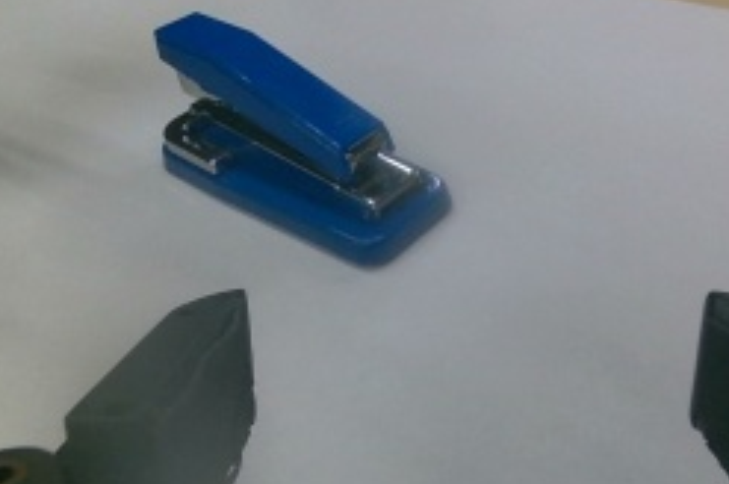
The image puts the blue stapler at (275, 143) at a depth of 248 millimetres.
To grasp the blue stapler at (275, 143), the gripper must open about 55 millimetres.
